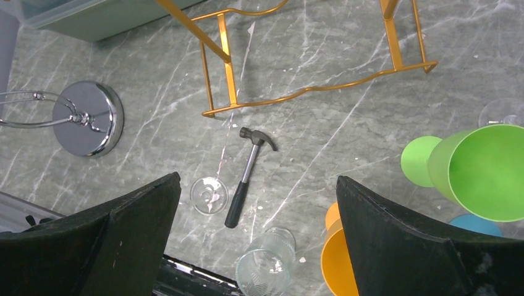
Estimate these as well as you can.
> how far forward must the claw go to be level with the hammer
(Unit: millimeters)
Around 207 mm
> Distance the end effector must still advance to draw even with the green cup? (Unit: millimeters)
Around 101 mm
> What left-right shift would put the TCP in line with the hammer? (Unit: millimeters)
Left 13 mm
> Left or right of the claw is the green cup?
Right
